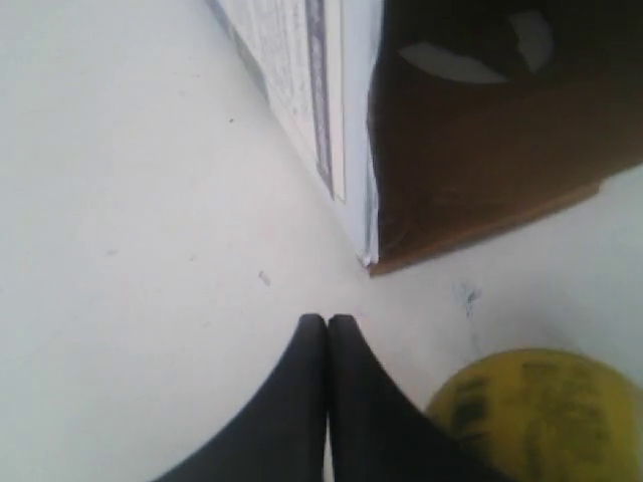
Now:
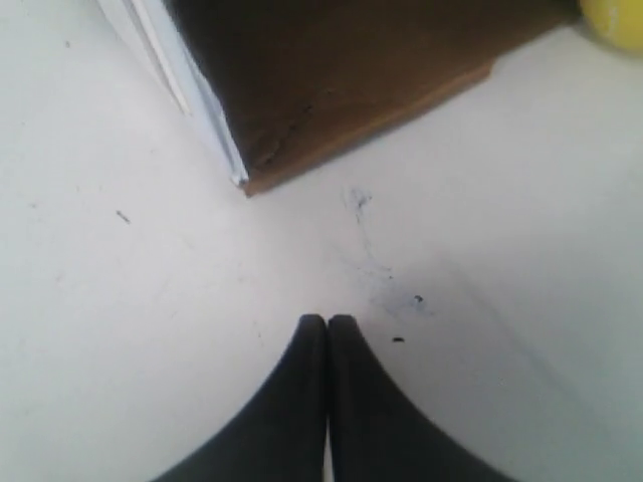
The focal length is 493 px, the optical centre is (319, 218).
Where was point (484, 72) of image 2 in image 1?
[593, 190]
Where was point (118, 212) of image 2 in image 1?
[260, 273]
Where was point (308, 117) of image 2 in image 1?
[429, 213]
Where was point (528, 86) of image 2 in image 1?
[635, 210]
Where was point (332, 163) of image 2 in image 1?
[445, 256]
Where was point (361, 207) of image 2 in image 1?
[470, 301]
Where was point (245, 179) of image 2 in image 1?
[374, 259]
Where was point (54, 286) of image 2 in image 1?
[206, 329]
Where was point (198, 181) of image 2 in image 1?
[328, 255]
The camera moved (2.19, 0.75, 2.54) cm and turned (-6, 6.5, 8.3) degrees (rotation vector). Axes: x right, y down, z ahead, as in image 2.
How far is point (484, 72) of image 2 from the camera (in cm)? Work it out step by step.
Same point in image 1: (593, 190)
Lens distortion: small
With the camera's turn undone = (593, 190) rotated by (6, -6.5, -8.3) degrees = (517, 107)
Parallax in y = 107 - 72 = 35 px
Pixels from centre = 107 - 218 = -111 px
Depth = (focal length * move down - pixels from centre * move ahead) / parallax = (493 * 0.75 - (-111) * 2.54) / 35 = (369.75 - (-281.94)) / 35 = 651.69 / 35 = 18.6 cm
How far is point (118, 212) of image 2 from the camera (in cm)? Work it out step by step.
Same point in image 1: (260, 273)
Lens distortion: small
With the camera's turn undone = (260, 273) rotated by (6, -6.5, -8.3) degrees = (208, 234)
Parallax in x = 208 - 118 = 90 px
Pixels from centre = 208 - 319 = -111 px
Depth = (focal length * move right - pixels from centre * move ahead) / parallax = (493 * 2.19 - (-111) * 2.54) / 90 = (1079.67 - (-281.94)) / 90 = 1361.61 / 90 = 15.1 cm
